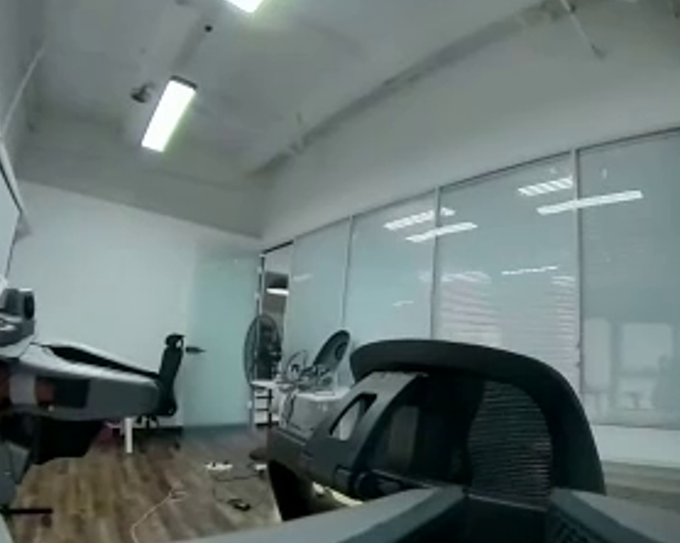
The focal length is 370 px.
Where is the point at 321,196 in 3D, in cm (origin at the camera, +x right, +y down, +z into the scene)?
(-20.2, -76.4, 404.0)

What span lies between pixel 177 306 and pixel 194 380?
32.99 inches

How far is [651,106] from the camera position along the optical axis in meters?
1.424

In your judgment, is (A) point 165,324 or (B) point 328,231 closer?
(B) point 328,231

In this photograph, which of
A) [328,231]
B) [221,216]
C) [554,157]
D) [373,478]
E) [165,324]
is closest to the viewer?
[373,478]

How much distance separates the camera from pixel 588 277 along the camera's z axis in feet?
5.218

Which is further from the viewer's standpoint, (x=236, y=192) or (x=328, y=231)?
(x=236, y=192)

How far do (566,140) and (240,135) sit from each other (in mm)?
3565

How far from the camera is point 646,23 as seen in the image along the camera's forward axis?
4.925 feet

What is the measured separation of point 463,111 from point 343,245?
1.573m

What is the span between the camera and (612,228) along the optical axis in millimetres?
1522

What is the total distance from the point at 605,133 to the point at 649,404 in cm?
150.2

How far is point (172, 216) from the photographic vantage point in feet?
15.360

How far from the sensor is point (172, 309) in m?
4.480

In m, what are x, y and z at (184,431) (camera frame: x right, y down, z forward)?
(-1.861, 1.722, 4.258)

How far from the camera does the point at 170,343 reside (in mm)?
4095

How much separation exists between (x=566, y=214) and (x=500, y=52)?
1.478m

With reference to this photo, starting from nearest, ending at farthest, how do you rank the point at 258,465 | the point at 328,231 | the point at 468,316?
the point at 468,316 → the point at 258,465 → the point at 328,231

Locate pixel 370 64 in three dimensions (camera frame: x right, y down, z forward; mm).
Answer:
(146, -1662, 2939)

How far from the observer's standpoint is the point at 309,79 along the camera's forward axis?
329.4cm

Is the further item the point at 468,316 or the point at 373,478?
the point at 468,316

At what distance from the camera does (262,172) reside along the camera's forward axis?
536.6 centimetres

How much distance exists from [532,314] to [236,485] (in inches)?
101.32
